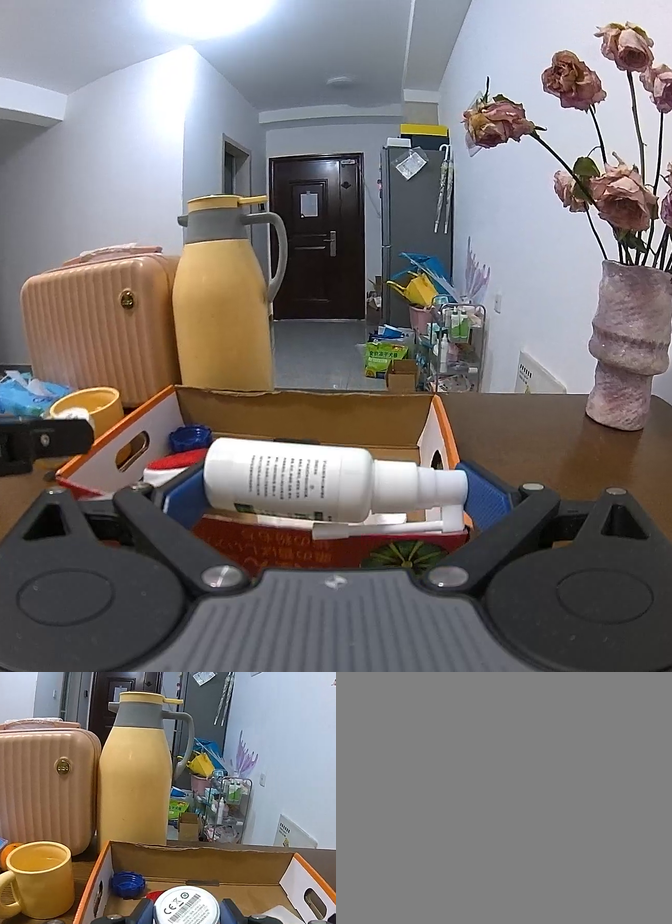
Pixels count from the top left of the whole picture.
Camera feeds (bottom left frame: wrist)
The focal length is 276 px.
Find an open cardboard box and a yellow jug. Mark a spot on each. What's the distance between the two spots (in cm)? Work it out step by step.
Open cardboard box: pixel (199, 858), depth: about 45.7 cm
Yellow jug: pixel (133, 784), depth: about 45.4 cm
Difference across the image: about 16.6 cm
Depth difference = 45.7 - 45.4 = 0.3 cm
Straight-line distance = sqrt(difference across the image^2 + depth difference^2) = sqrt(16.6^2 + 0.3^2) = 16.6 cm
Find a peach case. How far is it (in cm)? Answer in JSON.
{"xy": [23, 784], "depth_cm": 41.2}
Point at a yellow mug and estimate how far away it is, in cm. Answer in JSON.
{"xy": [37, 880], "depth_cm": 30.7}
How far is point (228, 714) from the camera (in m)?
2.824
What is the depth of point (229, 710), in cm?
278.2
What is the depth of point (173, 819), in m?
2.736
